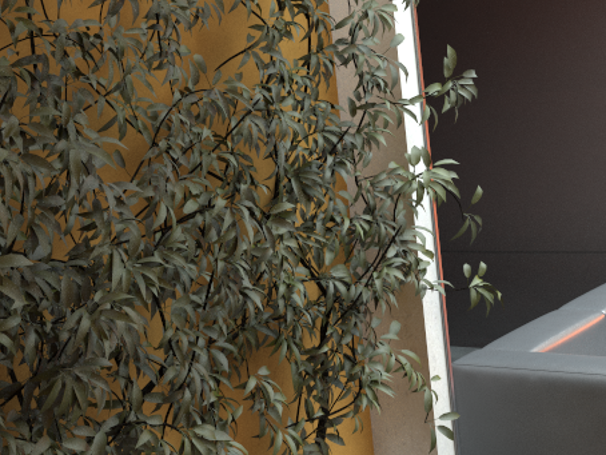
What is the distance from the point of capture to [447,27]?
733cm

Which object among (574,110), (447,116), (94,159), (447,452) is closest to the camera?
(94,159)

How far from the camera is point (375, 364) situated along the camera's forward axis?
139 inches

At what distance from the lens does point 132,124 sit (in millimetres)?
3122

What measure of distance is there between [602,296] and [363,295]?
2.29 metres

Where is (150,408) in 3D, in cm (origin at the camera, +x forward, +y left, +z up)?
(329, 42, -50)

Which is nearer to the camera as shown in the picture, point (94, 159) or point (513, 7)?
point (94, 159)

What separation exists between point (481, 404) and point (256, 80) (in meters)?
1.57

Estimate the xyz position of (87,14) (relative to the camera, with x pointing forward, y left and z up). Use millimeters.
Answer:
(3089, 573, 568)

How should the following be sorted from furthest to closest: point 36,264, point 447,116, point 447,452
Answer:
point 447,116 → point 447,452 → point 36,264

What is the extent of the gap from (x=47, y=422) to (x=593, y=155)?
514 centimetres

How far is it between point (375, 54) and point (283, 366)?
103 centimetres

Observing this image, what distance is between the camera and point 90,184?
95.2 inches

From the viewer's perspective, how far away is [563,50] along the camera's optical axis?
6.95 metres

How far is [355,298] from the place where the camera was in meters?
3.57

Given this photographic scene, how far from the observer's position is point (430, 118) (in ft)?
24.6

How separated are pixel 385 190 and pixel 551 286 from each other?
12.1ft

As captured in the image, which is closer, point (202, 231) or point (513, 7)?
point (202, 231)

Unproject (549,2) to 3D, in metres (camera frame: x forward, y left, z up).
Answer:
(6.94, -1.43, 1.32)

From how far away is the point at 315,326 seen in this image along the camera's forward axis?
3.96 m

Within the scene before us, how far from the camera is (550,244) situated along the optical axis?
7.20 metres

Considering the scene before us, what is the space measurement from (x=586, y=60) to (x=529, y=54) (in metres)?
0.35
